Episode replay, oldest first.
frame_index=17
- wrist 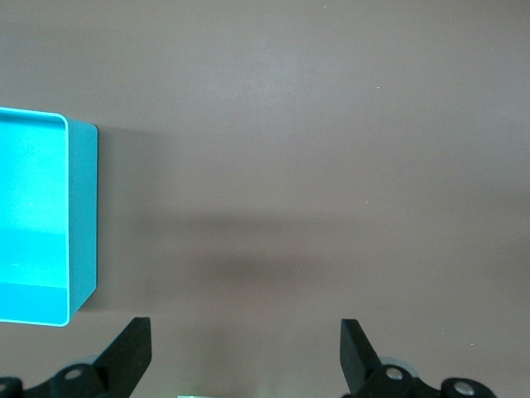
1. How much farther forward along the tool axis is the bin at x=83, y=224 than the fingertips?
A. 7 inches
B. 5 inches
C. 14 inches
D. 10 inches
C. 14 inches
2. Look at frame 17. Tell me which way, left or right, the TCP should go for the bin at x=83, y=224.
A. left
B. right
A. left
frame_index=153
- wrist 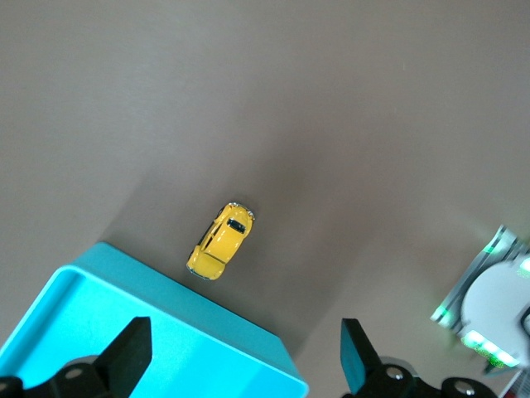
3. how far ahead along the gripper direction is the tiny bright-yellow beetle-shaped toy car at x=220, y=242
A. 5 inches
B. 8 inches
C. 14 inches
B. 8 inches
